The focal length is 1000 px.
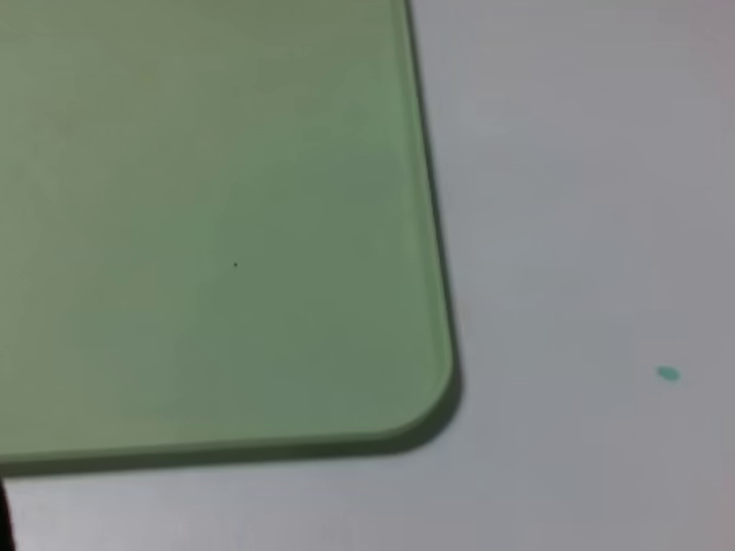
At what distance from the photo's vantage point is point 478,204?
44.8 cm

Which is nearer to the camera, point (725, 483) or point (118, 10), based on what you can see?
point (725, 483)

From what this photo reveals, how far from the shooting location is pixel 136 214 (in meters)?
0.433

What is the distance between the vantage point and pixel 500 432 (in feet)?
1.260

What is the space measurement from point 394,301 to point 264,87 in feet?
0.437

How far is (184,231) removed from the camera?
42.9 centimetres

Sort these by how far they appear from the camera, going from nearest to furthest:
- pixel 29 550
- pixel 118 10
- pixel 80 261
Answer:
1. pixel 29 550
2. pixel 80 261
3. pixel 118 10

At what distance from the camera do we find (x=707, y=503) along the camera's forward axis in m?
0.373

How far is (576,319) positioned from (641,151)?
0.104 meters

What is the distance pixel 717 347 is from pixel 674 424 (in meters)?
0.043

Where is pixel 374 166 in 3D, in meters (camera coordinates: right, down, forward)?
(0.003, -0.049, 0.455)

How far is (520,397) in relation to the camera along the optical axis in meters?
0.393

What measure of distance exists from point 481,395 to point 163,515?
12.8cm

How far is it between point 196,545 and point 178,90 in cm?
22.0

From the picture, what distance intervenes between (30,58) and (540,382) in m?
0.281

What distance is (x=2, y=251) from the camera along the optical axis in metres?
0.419

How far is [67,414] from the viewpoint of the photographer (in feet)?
1.242

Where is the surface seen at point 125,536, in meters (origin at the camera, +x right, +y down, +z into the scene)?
(-0.085, 0.092, 0.355)

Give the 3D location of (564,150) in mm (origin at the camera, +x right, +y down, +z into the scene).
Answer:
(92, -58, 470)

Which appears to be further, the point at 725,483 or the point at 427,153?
the point at 427,153

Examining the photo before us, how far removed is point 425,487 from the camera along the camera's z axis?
1.213ft

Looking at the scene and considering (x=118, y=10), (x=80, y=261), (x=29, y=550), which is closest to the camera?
(x=29, y=550)

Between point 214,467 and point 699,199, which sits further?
point 699,199
